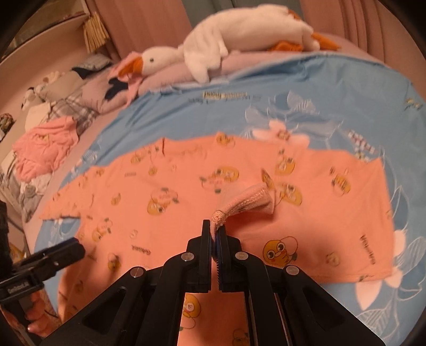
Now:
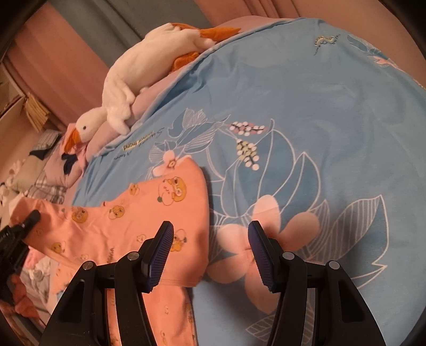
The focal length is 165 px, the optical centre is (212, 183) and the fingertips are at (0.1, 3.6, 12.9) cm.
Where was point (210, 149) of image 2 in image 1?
[331, 143]
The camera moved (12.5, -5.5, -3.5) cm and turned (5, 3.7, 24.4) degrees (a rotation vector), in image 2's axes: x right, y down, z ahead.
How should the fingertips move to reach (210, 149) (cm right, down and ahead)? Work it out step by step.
In image 1: (331, 143)
Lens distortion: too large to triangulate
Depth by eye ≈ 23.9 cm
Right of the camera = (x - centre x) * depth / focal length = (210 - 212) * 23.9 / 165 = -0.3 cm
Down from the camera = (y - centre y) * depth / focal length = (149 - 183) * 23.9 / 165 = -4.9 cm
Offset = (right, down, depth) - fingertips = (-0.3, -4.9, 23.9) - (0.1, 3.6, 12.9) = (-0.4, -8.5, 11.0) cm
Is that point where the fingertips would close? no
